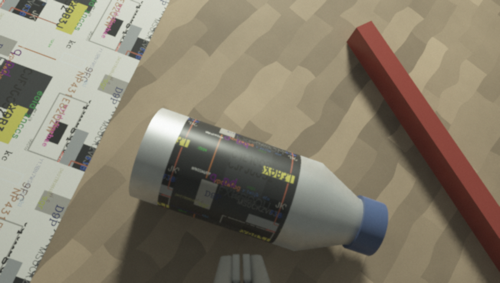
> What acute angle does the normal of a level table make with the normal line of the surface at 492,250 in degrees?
90
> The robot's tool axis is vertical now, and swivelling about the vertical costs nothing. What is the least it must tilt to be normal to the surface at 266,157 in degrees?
29
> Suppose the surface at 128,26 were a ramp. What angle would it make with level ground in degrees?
0
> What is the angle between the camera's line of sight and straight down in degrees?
19
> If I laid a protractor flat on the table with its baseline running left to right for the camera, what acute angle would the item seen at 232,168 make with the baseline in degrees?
17
